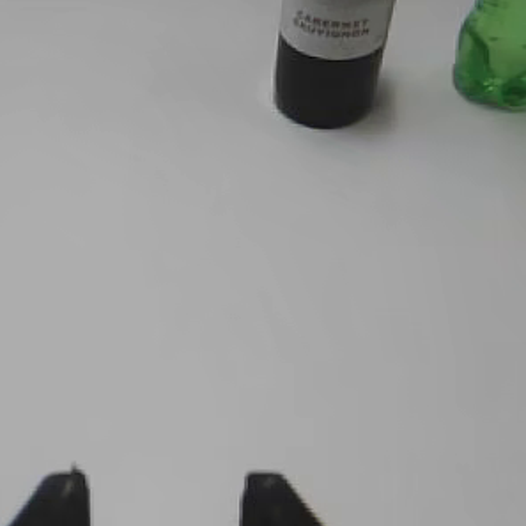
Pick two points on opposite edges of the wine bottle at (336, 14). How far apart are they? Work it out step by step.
Physical span ≈ 5.7 cm
Endpoints: (282, 7), (389, 22)
Span in pixels = √((389 − 282)² + (22 − 7)²) = 108 px
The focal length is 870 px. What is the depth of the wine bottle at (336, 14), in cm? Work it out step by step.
Distance = focal length × physical span ÷ span in pixels = 870 × 5.7 ÷ 108 = 45.9 cm
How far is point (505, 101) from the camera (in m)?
0.522
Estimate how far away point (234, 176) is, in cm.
50.2
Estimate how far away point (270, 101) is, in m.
0.543
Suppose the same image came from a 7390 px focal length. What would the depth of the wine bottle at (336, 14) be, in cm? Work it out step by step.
Distance = focal length × physical span ÷ span in pixels = 7390 × 5.7 ÷ 108 = 390.0 cm
